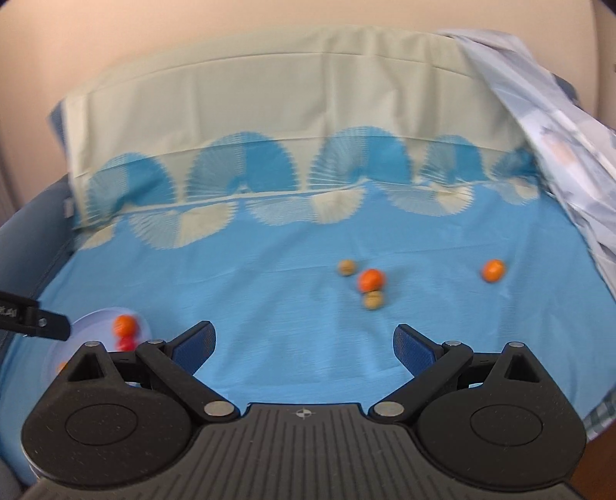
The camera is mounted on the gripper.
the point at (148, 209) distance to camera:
23.8in
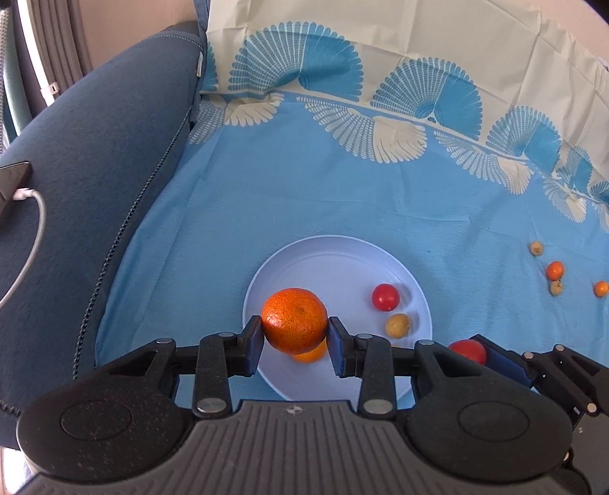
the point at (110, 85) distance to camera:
10.2in
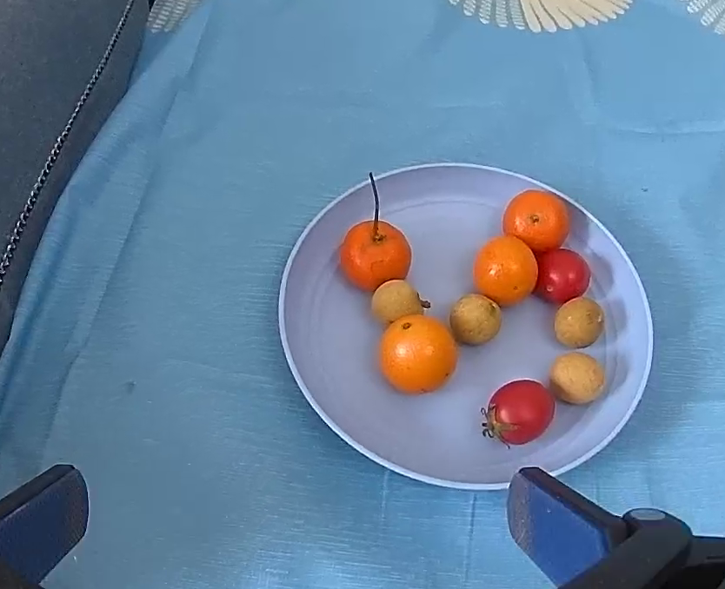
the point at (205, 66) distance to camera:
17.5in
